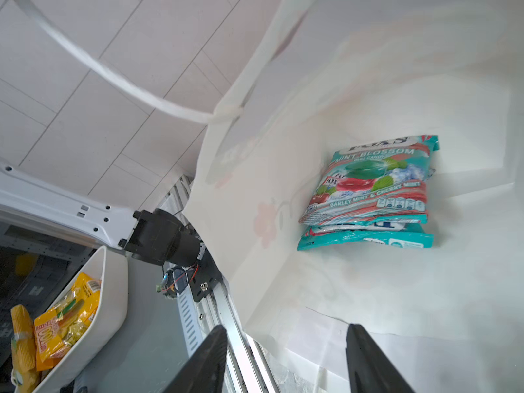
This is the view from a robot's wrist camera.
**Question:** Suppose the gripped packet at (372, 184) doesn't move. Would the gripper need to move left to come in line with it? Reply YES or NO.
**Answer:** NO.

**Question:** With the green packet at (412, 238) fixed, is moving the gripper to the right what it would take to align them? Reply YES or NO.
**Answer:** YES.

**Question:** Does moving the gripper forward 100 mm result in the fingertips stopping short of the gripped packet at (372, 184)? Reply YES or NO.
**Answer:** YES.

**Question:** After a forward step of 160 mm, would the gripper's fingertips sit beyond the green packet at (412, 238)? Reply YES or NO.
**Answer:** YES.

